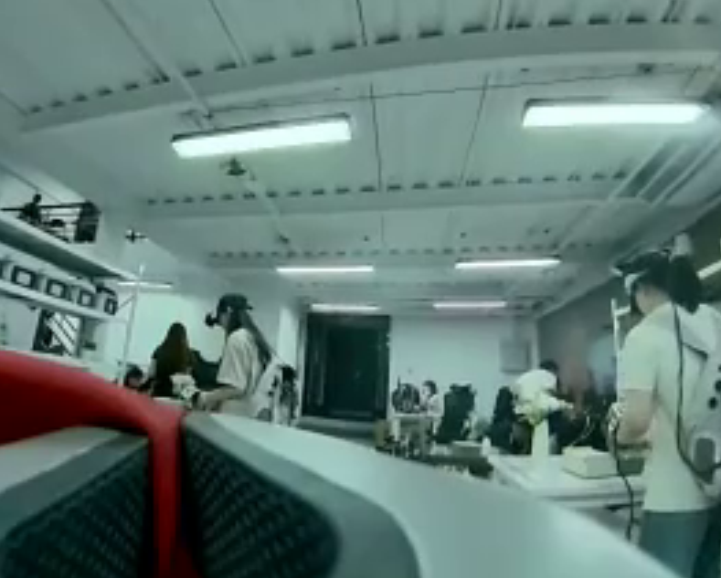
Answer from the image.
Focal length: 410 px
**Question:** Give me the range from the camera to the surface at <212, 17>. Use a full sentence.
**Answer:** The camera sees the surface at <212, 17> at a depth of 186 cm.

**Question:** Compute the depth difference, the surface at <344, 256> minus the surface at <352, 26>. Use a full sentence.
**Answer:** The front-to-back separation from the surface at <352, 26> back to the surface at <344, 256> is 353 cm.

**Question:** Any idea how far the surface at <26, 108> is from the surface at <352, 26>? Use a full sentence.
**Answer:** The 3D distance between the surface at <26, 108> and the surface at <352, 26> comes to 267 cm.

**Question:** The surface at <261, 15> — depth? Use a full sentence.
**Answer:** From the look of it, the surface at <261, 15> is 191 cm from the camera.

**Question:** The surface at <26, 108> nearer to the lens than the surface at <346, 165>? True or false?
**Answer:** true

